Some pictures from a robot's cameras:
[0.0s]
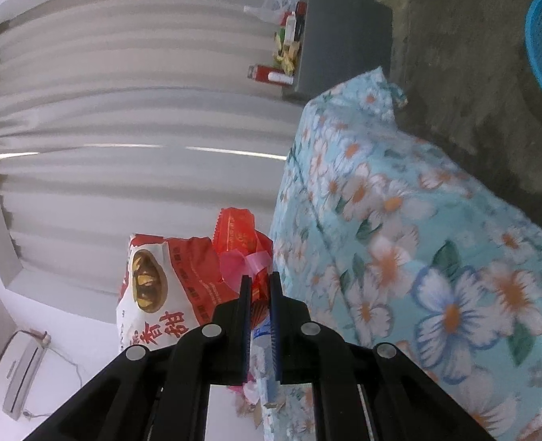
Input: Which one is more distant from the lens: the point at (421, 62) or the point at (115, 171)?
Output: point at (115, 171)
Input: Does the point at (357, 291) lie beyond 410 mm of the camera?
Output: No
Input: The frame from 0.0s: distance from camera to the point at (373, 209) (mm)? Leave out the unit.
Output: 213
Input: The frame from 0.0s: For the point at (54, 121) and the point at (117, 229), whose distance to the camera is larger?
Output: point at (117, 229)
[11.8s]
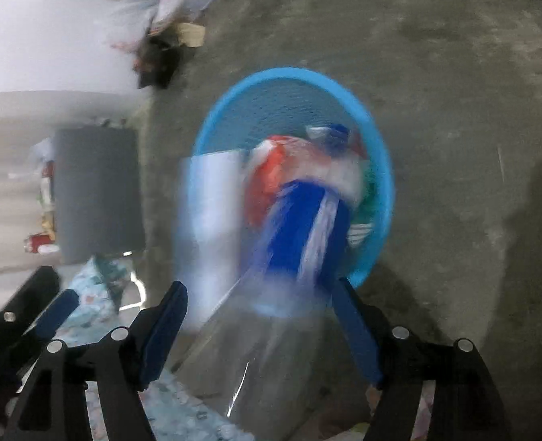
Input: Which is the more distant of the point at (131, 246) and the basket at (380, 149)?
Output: point at (131, 246)
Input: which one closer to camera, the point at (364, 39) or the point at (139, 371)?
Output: point at (139, 371)
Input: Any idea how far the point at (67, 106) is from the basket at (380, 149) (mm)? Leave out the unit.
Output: 1183
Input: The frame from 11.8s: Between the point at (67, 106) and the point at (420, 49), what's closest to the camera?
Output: point at (420, 49)
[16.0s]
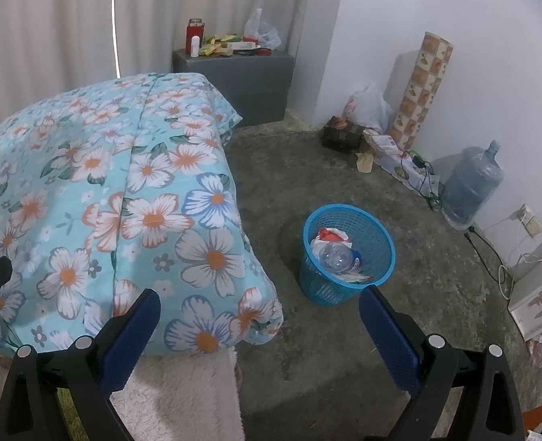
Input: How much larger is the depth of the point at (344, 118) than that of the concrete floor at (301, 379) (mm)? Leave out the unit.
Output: 784
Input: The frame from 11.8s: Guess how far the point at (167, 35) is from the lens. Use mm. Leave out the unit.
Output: 624
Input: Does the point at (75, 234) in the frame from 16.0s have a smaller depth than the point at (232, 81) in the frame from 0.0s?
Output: Yes
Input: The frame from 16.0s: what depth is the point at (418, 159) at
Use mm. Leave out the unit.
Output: 1175
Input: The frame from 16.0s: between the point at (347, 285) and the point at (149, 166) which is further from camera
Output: point at (347, 285)
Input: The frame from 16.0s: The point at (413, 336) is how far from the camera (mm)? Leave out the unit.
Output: 68
